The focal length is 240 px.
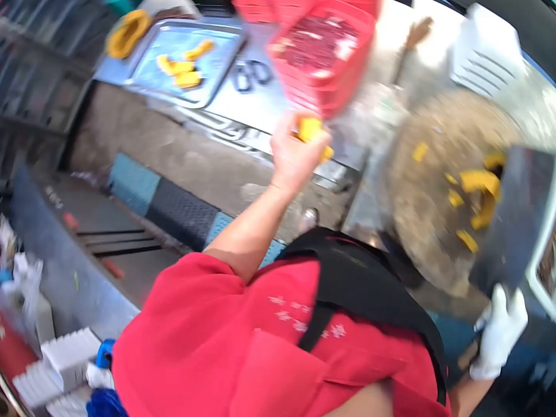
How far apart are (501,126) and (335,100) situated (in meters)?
0.374

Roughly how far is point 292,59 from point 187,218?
3.995ft

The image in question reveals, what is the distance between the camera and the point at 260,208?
1.134 feet

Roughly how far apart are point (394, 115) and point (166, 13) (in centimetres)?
78.6

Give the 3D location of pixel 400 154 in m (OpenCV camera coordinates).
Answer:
(0.214, -0.093, 0.378)

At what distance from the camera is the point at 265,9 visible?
17.42 inches

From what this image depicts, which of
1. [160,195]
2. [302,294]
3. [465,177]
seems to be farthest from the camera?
[160,195]

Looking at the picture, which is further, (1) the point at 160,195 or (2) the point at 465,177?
(1) the point at 160,195

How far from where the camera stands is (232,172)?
1.319 m

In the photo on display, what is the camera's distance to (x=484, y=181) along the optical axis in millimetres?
301

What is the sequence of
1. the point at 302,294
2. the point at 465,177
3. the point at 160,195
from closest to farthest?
the point at 302,294, the point at 465,177, the point at 160,195

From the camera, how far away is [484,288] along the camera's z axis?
0.264m

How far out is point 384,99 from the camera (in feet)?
1.407

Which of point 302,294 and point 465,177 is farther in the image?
point 465,177

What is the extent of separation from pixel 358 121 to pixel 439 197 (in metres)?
0.215

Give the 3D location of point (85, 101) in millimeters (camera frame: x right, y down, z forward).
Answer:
(-1601, -868, 1391)

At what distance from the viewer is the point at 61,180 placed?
1463 millimetres

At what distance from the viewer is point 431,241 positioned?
14.15 inches

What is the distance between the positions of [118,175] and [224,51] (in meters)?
1.405

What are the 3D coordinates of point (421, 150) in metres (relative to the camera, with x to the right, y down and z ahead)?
(0.253, -0.100, 0.364)

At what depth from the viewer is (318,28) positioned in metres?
0.334

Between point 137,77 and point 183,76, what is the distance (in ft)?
0.686

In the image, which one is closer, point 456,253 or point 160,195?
point 456,253
